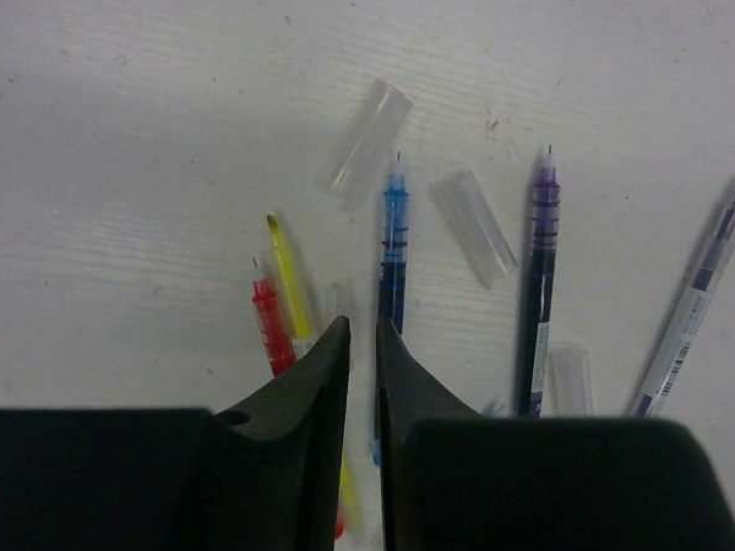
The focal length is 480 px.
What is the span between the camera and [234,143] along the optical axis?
164 mm

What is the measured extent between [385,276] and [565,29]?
0.11 meters

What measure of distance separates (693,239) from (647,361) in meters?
0.05

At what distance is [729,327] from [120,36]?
0.839 ft

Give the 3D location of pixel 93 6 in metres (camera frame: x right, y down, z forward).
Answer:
(-0.086, -0.084, 0.151)

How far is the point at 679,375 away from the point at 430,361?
0.362 ft

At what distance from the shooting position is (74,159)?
162 millimetres

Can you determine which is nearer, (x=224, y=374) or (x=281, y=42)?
(x=281, y=42)

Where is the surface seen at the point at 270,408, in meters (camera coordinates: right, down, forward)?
(-0.017, 0.023, 0.083)

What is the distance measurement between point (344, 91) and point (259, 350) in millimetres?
99

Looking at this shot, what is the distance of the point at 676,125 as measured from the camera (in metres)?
0.17

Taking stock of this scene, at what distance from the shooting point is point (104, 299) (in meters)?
0.17

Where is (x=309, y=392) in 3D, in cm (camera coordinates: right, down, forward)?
(-1.1, 2.2, 9.2)

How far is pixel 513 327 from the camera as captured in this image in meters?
0.19

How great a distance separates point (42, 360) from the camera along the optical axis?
17.9cm

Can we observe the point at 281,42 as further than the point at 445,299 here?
No

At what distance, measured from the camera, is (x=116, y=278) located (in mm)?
173

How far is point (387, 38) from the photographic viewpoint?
0.16 metres

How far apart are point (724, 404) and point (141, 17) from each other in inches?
10.81

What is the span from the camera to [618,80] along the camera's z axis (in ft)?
0.55
